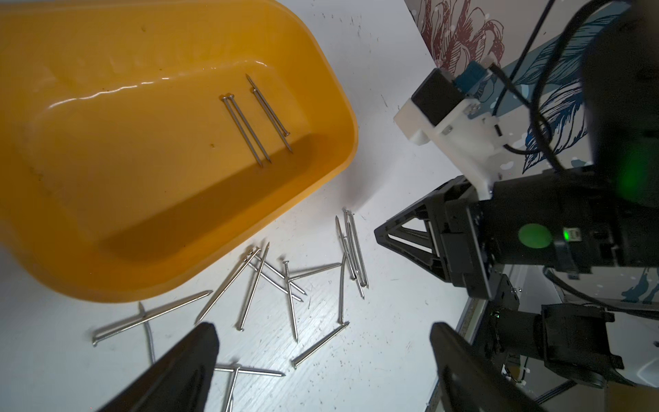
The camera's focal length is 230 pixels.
Compared with the jaws, the nails at column 254, row 285 is off to the left.
Horizontally, the storage box at column 107, row 185 is offset from the gripper to the left.
In the gripper frame, the vertical correction needed to align with the storage box at column 107, row 185 is 20 mm up.
For the fingertips to be even with the storage box at column 107, row 185, the arm must advance 98 mm.
The remaining forward travel before the fingers are even with the nails at column 254, row 285 is 94 mm.
